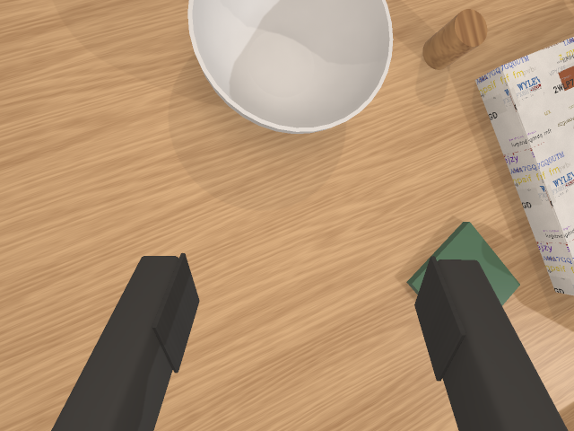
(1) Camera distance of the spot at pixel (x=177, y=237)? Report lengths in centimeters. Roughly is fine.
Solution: 29
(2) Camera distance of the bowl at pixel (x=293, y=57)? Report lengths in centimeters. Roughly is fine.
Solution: 31
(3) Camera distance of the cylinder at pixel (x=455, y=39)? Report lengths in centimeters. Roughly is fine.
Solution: 30
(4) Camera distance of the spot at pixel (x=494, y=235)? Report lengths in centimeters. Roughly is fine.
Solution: 36
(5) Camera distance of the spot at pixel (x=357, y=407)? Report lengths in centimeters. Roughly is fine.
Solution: 32
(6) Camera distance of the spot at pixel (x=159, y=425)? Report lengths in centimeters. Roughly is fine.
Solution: 28
